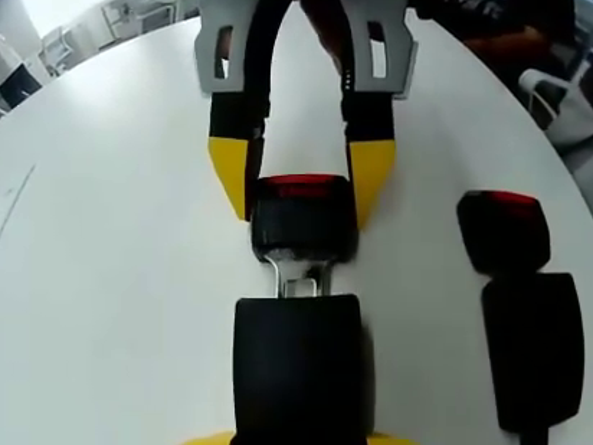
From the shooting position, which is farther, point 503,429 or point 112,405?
point 112,405

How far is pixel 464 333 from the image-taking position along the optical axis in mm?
128

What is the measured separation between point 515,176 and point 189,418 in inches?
10.31

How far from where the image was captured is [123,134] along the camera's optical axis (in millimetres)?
256

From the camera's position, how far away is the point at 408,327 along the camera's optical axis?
13.3 centimetres

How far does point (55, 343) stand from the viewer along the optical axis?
0.466 ft

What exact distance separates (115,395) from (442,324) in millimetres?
176

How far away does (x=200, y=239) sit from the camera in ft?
0.57

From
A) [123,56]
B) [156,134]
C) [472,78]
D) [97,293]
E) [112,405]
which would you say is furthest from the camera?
[123,56]

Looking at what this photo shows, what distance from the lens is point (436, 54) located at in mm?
305

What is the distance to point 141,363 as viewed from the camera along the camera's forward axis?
0.13m

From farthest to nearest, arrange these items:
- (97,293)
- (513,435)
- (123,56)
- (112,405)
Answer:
1. (123,56)
2. (97,293)
3. (112,405)
4. (513,435)

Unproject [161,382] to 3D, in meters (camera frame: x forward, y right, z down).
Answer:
(0.127, -0.069, 0.077)

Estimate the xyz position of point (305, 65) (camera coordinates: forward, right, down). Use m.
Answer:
(0.286, 0.009, -0.164)

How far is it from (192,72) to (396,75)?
275 mm

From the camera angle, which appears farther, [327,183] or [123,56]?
[123,56]

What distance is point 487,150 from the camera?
0.20 meters

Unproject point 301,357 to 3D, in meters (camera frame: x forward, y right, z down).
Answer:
(0.100, 0.002, 0.048)

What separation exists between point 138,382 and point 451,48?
47.2 cm

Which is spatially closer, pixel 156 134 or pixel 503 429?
pixel 503 429

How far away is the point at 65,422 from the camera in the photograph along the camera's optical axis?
0.368ft

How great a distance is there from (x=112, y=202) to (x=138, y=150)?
0.185 ft
